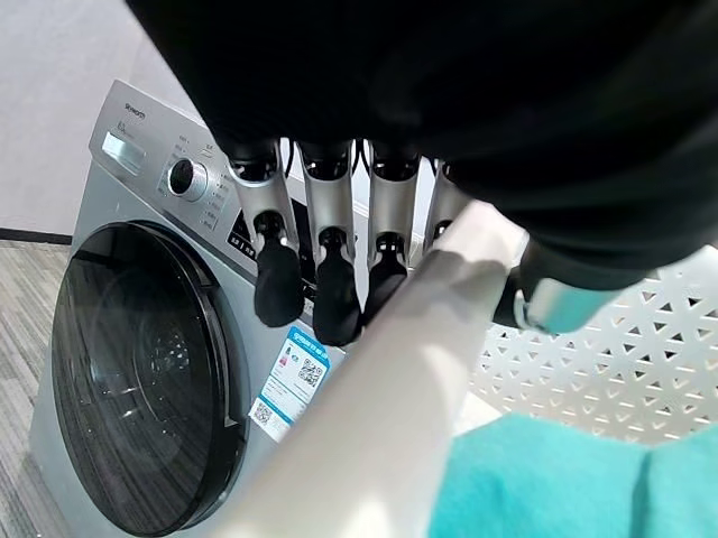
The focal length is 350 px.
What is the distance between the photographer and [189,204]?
47.5 centimetres

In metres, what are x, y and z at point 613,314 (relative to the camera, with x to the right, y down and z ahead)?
(0.151, 0.014, 0.209)

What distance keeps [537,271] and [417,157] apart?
0.05 m

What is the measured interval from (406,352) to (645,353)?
208 millimetres

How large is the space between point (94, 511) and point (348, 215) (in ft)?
2.54

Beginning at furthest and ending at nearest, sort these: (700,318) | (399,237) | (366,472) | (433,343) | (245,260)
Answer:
(245,260)
(700,318)
(399,237)
(433,343)
(366,472)

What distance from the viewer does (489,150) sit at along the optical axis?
0.201 ft

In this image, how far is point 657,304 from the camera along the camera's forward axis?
0.20 m

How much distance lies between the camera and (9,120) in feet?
3.91

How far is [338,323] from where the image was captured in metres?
0.13

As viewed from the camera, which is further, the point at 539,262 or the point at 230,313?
the point at 230,313

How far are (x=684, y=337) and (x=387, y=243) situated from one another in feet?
0.67

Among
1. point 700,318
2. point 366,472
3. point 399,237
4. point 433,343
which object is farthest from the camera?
point 700,318

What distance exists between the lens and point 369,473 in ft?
0.24

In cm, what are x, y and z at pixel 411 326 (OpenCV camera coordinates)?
(1.4, 1.0, 9.8)

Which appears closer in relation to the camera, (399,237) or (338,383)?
(338,383)

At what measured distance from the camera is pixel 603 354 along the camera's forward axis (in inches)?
8.71

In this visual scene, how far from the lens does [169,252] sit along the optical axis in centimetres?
46.3

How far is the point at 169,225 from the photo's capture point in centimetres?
49.2

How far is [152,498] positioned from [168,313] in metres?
0.26

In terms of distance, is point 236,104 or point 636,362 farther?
point 636,362

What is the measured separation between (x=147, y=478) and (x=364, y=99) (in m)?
0.61

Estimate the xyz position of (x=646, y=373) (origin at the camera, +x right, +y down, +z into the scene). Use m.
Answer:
(0.179, 0.052, 0.218)
